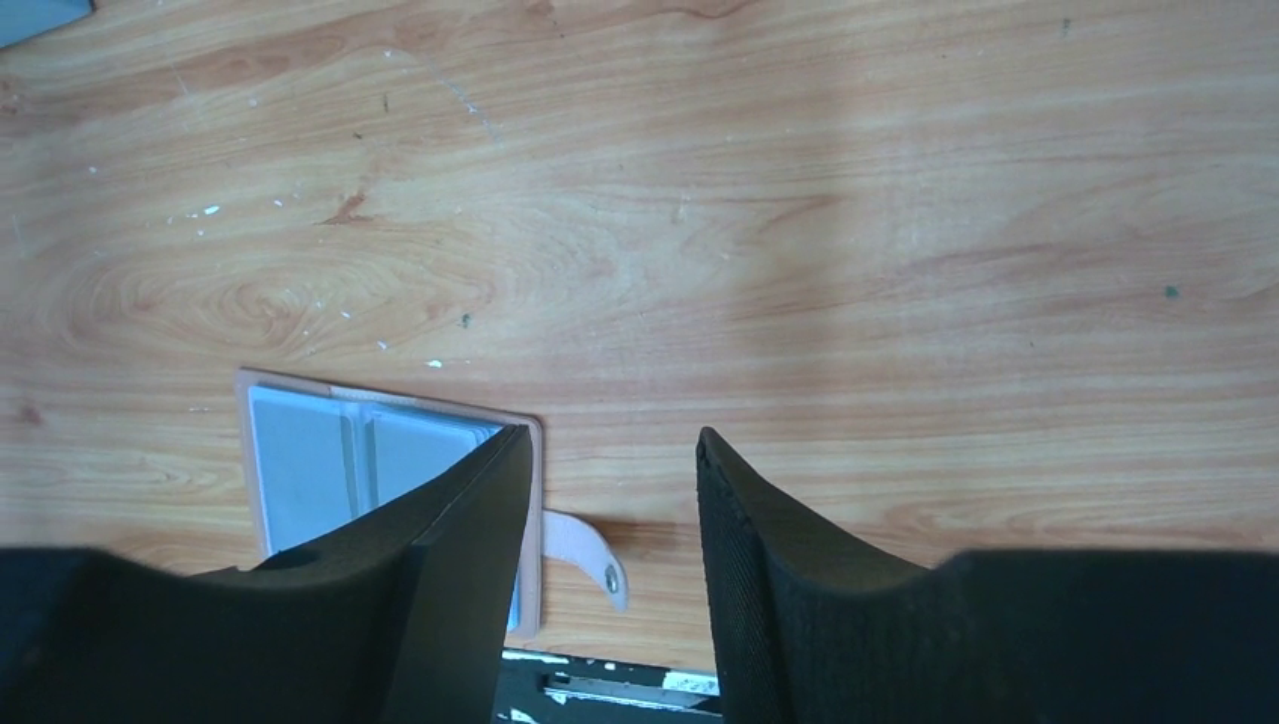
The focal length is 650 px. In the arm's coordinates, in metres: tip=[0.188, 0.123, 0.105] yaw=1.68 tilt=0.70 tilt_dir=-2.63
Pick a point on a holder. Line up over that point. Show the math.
Holder: at (325, 453)
Going straight down, the gripper lands at: (699, 355)
Offset right in the image ~ -0.168 m
Offset up in the image ~ -0.054 m
Image right, in the arm's axes = (cos(yaw), sin(yaw)) = (cos(1.68), sin(1.68)) = (-0.109, 0.994)
Image up, in the arm's axes = (-sin(yaw), cos(yaw)) = (-0.994, -0.109)
Move = offset right * image right + offset up * image up = -0.168 * (-0.109, 0.994) + (-0.054) * (-0.994, -0.109) = (0.072, -0.161) m
Goal = tip + move = (0.188, 0.123) + (0.072, -0.161) = (0.260, -0.038) m
Distance to move = sqrt(0.072**2 + (-0.161)**2) = 0.176 m
Lined up before moving (within 0.02 m)? 0.176 >= 0.02, so no
